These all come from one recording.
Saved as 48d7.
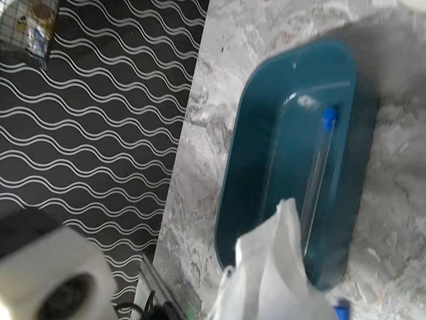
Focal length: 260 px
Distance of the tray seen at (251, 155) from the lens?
34.9 cm

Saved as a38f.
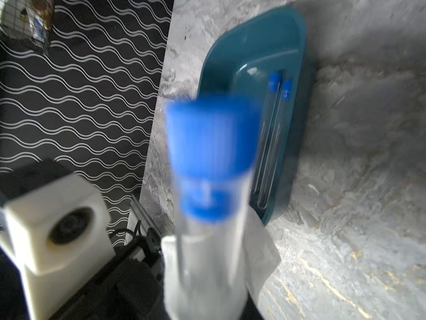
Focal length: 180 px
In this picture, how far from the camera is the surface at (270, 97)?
25.9 cm

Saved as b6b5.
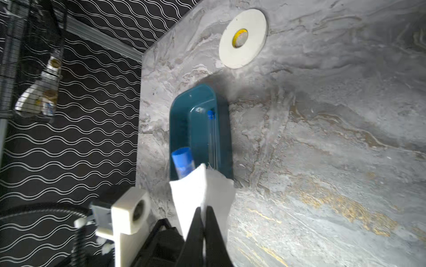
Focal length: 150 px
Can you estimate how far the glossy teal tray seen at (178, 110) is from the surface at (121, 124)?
41.3 cm

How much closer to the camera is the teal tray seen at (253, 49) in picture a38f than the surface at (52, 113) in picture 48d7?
34.5 cm

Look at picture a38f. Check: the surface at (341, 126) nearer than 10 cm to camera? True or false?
false

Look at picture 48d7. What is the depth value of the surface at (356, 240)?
23.6 cm

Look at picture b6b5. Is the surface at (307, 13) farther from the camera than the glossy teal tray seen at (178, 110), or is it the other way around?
the glossy teal tray seen at (178, 110)

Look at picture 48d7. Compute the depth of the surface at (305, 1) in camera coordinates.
37.1 cm

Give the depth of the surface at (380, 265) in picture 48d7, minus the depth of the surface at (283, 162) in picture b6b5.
-5.8 cm

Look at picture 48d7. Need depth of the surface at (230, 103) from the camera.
49.6 cm

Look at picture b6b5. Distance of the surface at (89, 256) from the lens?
19.3 cm

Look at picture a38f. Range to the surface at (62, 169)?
10.6 cm

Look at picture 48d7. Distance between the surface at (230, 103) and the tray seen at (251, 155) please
17.4 cm

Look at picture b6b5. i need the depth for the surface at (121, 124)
68.7 cm

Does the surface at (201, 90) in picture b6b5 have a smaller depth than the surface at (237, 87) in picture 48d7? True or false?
true

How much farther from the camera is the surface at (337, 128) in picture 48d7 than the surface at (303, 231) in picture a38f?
5.9 cm

